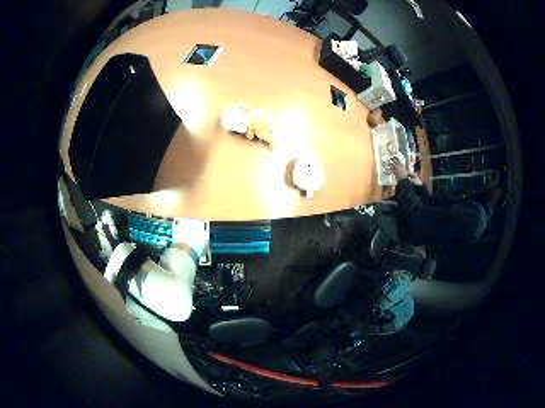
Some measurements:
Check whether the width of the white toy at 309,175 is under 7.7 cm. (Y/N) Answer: N
